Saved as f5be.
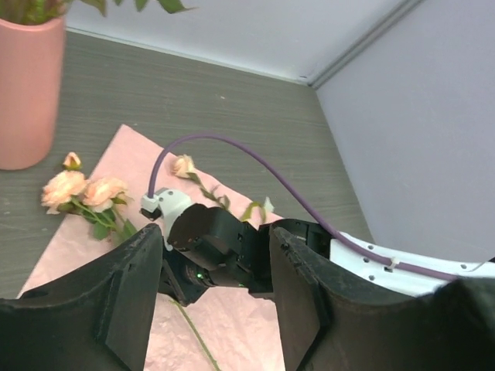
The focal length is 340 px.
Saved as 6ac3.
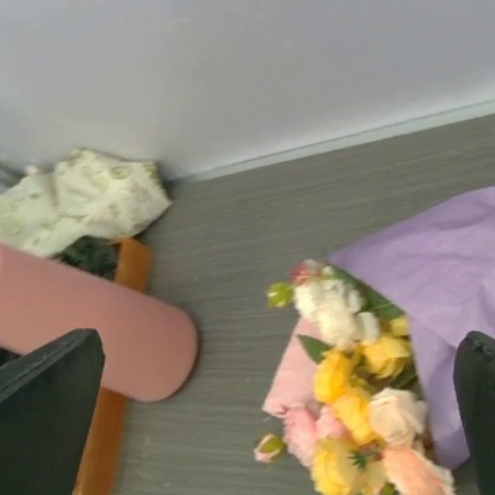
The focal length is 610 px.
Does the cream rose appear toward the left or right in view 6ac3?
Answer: right
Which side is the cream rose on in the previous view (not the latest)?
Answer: left
